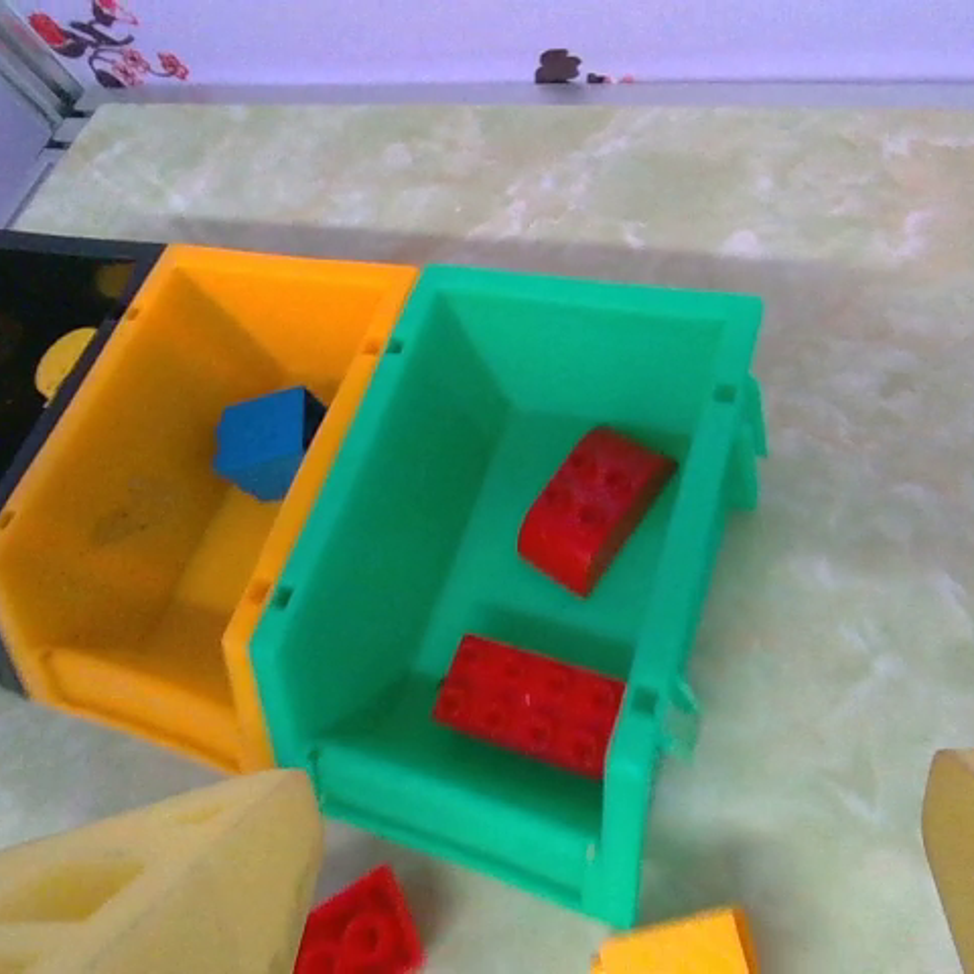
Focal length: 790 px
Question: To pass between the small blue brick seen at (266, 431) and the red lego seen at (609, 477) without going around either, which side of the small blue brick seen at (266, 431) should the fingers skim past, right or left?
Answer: Right

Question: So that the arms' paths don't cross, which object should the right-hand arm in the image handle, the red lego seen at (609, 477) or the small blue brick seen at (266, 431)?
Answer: The red lego

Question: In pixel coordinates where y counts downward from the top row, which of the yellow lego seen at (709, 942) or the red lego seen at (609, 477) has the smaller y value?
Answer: The red lego

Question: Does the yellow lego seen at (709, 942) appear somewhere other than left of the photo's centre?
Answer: Yes

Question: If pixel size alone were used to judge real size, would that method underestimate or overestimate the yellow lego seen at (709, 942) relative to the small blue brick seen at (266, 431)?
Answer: Overestimate

